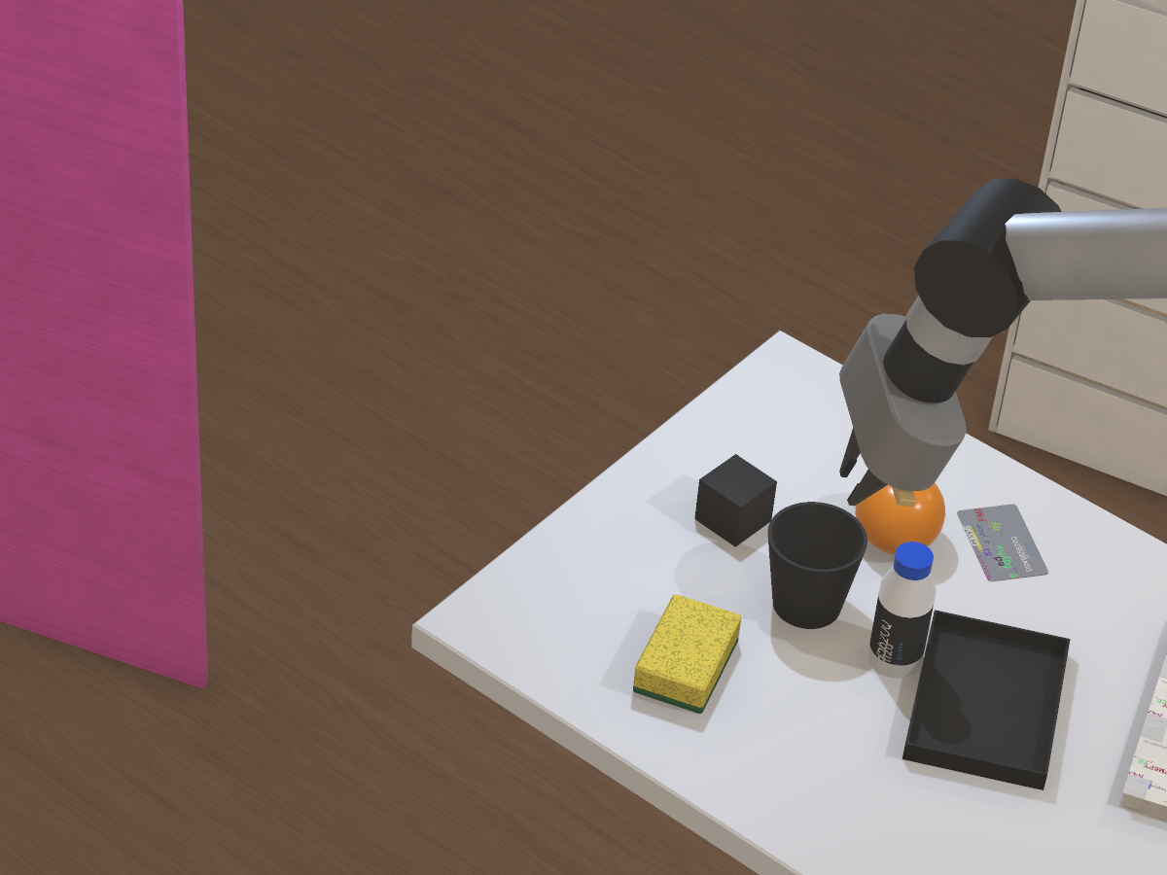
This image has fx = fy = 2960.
Can you tell if the cube near 735,500 is more than 4.2 m away from the camera? Reply YES or NO. NO
how far away is the sponge near 687,653 from the camera in this shot
Answer in a sentence. From where the picture was taken, the sponge near 687,653 is about 2.34 m away.
For this photo, is the surface at 965,230 or the bottle near 903,612 closer to the camera? Answer in a sentence. Comparing the surface at 965,230 and the bottle near 903,612, the smaller distance from the camera belongs to the surface at 965,230.
